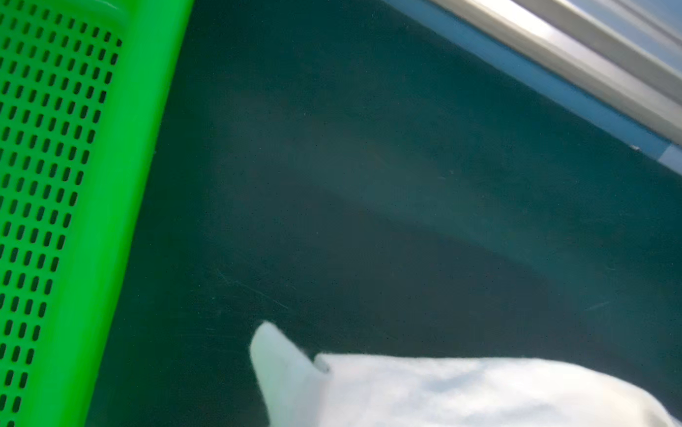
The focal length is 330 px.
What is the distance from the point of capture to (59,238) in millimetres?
163

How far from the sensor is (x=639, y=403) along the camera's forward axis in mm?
282

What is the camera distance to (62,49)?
7.14 inches

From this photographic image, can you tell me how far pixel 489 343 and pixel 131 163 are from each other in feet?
0.83

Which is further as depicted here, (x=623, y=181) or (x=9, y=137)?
(x=623, y=181)

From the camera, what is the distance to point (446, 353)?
0.771 feet

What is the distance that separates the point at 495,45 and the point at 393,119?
0.10 m

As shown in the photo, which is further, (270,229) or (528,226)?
(528,226)

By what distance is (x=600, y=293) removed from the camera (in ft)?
0.97

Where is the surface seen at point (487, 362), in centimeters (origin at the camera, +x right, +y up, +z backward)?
(10.2, -9.9, -24.0)

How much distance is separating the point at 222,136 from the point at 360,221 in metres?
0.10

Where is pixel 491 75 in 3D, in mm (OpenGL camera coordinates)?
(114, 98, -296)

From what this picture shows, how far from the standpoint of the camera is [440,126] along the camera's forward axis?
0.27 m

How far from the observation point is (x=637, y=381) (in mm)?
292

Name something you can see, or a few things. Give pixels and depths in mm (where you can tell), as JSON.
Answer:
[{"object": "aluminium rail", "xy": [590, 65]}, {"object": "bright green perforated basket", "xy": [140, 153], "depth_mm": 100}]

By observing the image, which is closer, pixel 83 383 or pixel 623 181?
pixel 83 383

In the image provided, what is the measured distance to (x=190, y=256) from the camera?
0.19 m

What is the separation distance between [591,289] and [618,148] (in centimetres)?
12.0
